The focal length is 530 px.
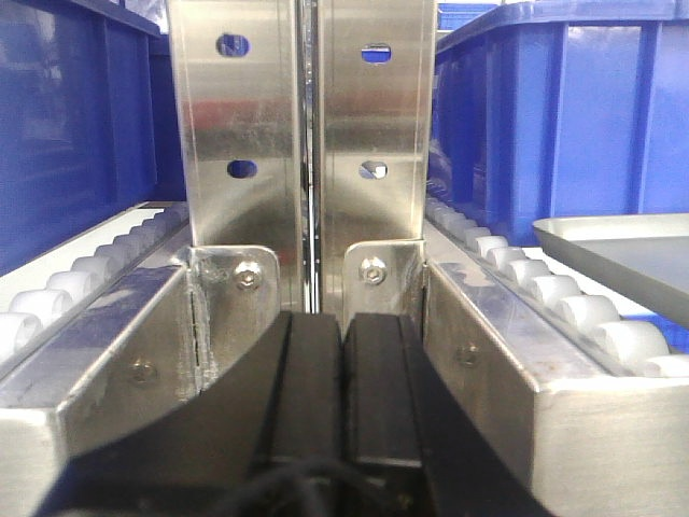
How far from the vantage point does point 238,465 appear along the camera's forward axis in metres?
0.07

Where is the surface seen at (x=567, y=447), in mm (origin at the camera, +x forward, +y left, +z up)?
(148, -65, -59)

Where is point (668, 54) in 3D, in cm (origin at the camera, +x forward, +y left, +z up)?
(36.3, -22.8, 12.3)

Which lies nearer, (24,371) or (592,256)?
(24,371)

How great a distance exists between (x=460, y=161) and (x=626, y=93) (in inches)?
5.52

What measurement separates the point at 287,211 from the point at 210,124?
5.1 cm

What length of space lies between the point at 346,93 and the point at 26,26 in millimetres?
233

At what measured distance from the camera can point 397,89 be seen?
23.1cm

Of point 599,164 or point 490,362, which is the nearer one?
point 490,362

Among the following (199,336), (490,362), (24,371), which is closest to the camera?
(24,371)

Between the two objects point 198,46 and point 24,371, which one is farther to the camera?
point 198,46

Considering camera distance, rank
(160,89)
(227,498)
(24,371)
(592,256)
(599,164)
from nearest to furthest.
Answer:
(227,498), (24,371), (592,256), (599,164), (160,89)

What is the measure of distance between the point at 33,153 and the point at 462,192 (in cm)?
33.5

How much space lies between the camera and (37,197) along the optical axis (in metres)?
0.36

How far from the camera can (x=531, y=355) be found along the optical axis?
151 millimetres

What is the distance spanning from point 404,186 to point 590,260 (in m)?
0.15

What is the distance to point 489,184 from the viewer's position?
16.14 inches

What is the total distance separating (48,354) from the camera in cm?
16.3

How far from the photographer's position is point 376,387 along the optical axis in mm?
86

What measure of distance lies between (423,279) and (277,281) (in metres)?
0.07

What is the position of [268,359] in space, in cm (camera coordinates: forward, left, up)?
(9.4, 1.1, -2.2)

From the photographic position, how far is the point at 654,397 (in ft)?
0.48

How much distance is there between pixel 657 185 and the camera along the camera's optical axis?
39.5cm
